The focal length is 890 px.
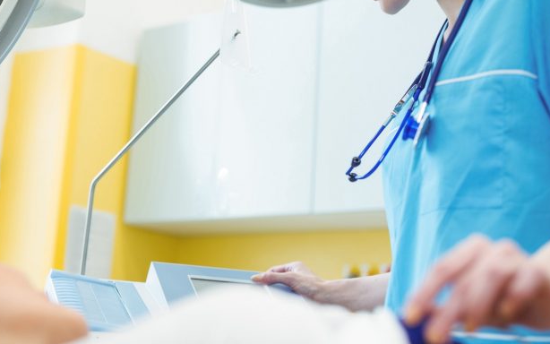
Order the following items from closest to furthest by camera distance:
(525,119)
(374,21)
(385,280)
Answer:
(525,119) → (385,280) → (374,21)

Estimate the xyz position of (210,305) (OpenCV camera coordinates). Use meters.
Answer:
(-0.04, 0.09, 0.60)

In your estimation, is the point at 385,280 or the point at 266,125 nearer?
the point at 385,280

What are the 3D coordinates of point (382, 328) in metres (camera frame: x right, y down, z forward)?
(0.07, 0.11, 0.61)

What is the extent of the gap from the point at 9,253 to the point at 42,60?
0.77 m

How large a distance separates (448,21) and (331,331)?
0.66 m

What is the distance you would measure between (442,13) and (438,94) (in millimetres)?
1786

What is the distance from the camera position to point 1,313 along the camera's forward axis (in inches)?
28.6

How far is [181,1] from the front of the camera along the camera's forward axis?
3.89m

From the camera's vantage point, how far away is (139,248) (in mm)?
3585

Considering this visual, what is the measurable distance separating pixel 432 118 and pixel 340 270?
7.61ft

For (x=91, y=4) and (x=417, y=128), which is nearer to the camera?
(x=417, y=128)

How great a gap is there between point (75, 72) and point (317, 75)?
964 mm

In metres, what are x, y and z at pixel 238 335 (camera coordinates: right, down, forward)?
(-0.02, 0.10, 0.58)

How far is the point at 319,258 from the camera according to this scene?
11.1ft

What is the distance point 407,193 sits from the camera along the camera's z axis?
108 centimetres

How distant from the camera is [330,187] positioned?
117 inches

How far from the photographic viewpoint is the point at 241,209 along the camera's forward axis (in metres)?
3.19

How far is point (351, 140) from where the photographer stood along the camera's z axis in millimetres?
2950

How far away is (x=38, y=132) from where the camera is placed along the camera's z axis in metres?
3.44

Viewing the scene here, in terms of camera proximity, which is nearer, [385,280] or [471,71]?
[471,71]

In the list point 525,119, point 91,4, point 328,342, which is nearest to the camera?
point 328,342

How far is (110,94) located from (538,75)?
273 centimetres
